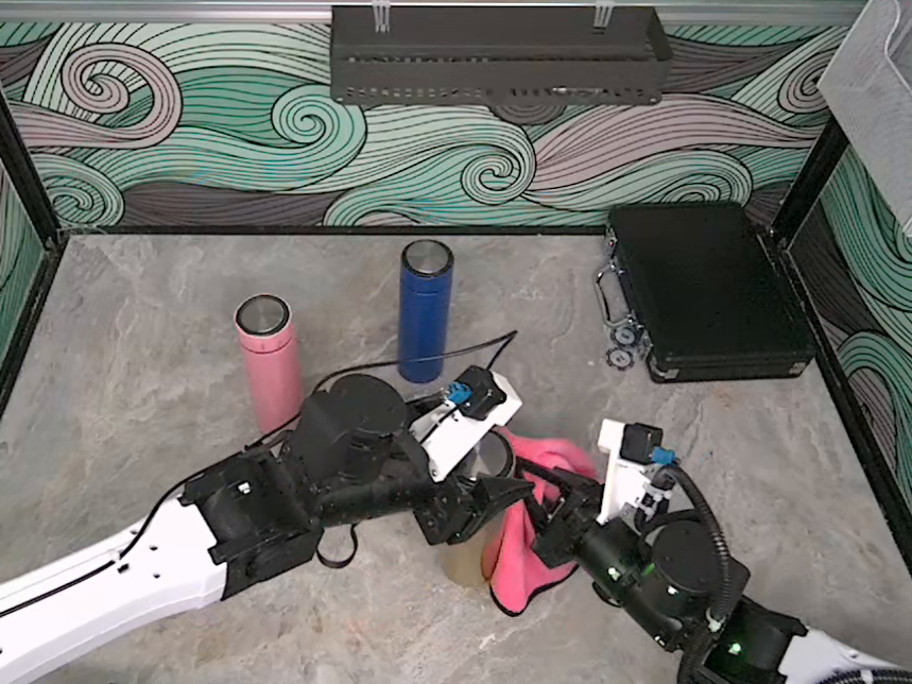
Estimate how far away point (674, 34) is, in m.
1.021
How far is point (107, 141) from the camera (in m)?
1.160
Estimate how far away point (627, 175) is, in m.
1.214
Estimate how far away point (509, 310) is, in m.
1.142
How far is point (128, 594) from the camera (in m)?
0.471
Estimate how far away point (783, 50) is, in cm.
104.1
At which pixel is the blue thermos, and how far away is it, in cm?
(424, 264), 90.1 cm
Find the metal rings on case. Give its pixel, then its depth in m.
(615, 300), 1.146 m
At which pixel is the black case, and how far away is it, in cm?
(676, 262), 115.3 cm
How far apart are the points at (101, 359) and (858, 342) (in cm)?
107.1
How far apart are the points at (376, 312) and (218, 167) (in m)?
0.357
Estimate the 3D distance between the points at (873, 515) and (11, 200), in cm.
125.4
